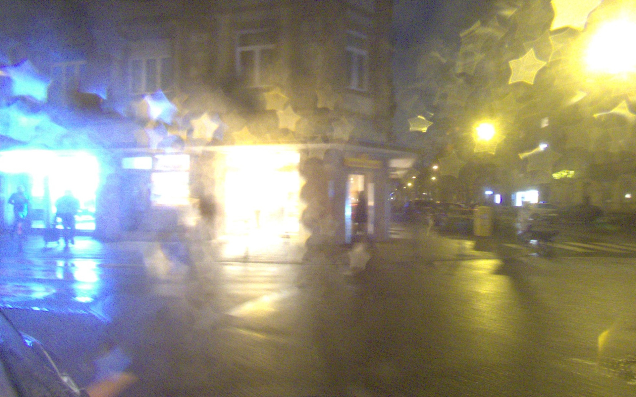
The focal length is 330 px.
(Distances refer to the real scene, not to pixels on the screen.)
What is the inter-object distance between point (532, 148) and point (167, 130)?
4963 centimetres

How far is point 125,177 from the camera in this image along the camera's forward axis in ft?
39.1

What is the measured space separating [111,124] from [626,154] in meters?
37.9

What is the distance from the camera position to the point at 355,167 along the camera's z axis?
10722mm

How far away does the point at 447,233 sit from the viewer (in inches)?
606

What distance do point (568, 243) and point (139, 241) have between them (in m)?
16.4

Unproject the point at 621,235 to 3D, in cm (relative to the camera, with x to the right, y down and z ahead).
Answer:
(1654, 196, 1773)

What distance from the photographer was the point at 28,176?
12804 mm

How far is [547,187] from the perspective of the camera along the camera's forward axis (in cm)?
4057

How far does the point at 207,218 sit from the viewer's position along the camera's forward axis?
36.8 ft

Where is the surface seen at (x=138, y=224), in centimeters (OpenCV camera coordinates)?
(-624, 95, 1181)

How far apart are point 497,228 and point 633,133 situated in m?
23.4

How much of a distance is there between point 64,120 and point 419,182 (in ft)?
151

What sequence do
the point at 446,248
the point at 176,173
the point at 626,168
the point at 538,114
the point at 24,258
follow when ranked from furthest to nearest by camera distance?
1. the point at 626,168
2. the point at 538,114
3. the point at 176,173
4. the point at 446,248
5. the point at 24,258

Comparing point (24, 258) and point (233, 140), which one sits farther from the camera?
point (233, 140)

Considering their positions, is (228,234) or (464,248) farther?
(228,234)

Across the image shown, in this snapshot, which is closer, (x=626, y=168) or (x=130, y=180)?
(x=130, y=180)

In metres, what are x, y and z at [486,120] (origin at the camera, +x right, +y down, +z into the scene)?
(7.97, -3.42, 15.16)

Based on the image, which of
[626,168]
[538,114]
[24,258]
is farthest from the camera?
[626,168]

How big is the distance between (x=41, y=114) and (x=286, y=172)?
33.0 ft

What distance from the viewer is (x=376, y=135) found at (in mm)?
11564

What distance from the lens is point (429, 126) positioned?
18200 mm

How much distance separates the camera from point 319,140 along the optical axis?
30.8ft
